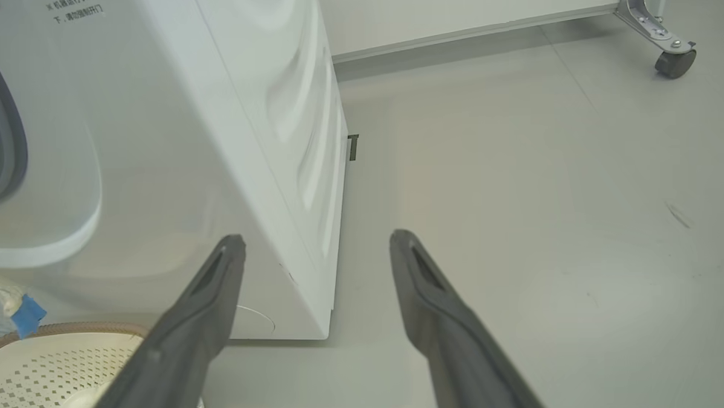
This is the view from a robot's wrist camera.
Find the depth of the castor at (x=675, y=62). 673 millimeters
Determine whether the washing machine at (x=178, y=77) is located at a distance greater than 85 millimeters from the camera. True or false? true
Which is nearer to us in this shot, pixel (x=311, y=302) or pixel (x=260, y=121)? pixel (x=260, y=121)
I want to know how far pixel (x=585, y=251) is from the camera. 504 millimeters
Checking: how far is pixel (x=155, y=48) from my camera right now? 177 millimeters
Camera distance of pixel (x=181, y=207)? 269 millimeters
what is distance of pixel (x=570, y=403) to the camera 392 millimeters
